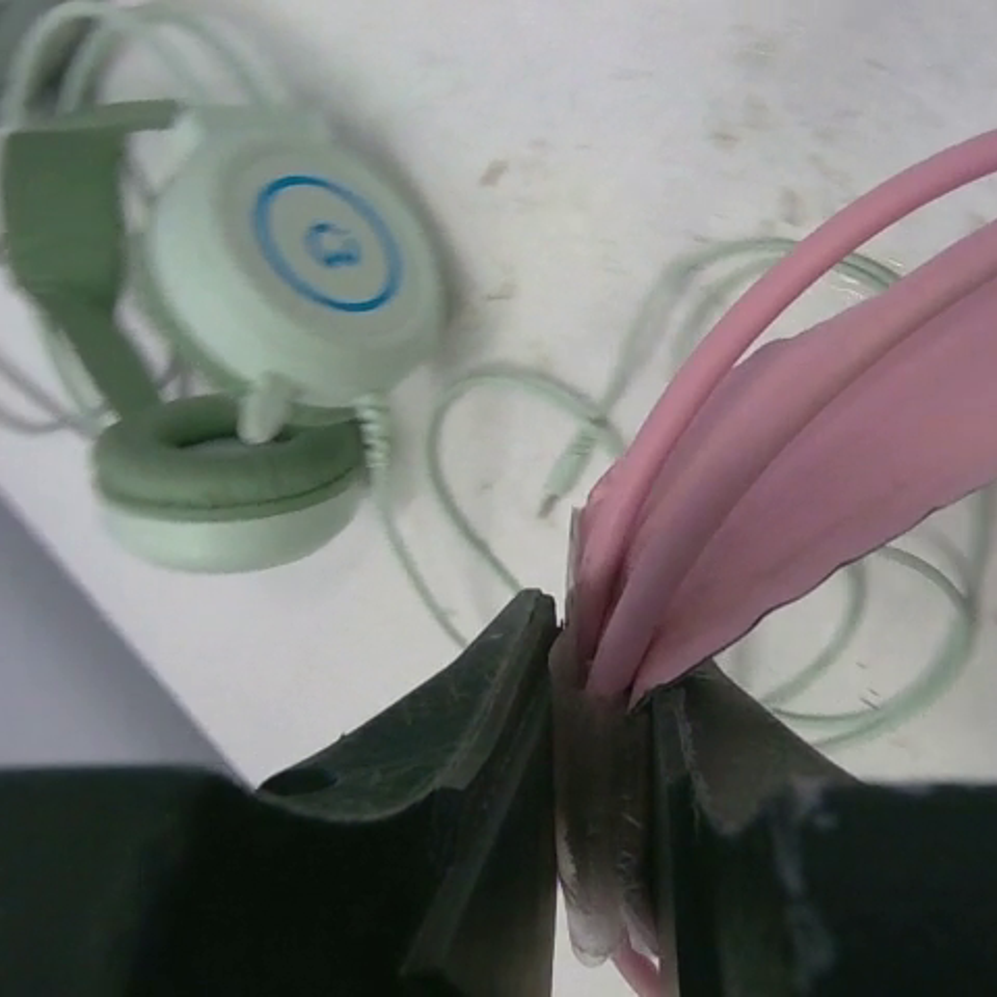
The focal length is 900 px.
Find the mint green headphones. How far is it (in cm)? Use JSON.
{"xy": [275, 268], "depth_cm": 28.3}
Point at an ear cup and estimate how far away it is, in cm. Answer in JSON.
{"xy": [221, 503], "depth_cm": 32.4}
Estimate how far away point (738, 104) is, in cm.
27.9
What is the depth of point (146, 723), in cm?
55.4
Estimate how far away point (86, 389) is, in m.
0.39
